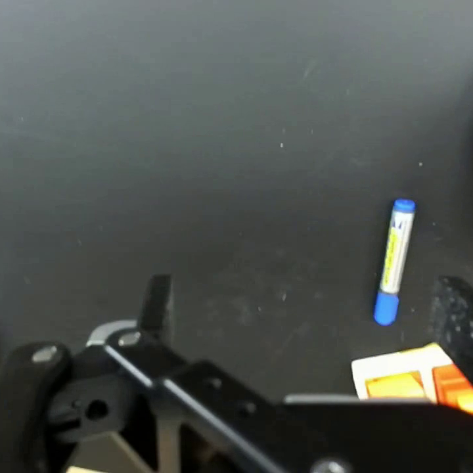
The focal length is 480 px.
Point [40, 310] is 0.0 inches above the table.
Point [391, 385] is 0.9 inches above the table.
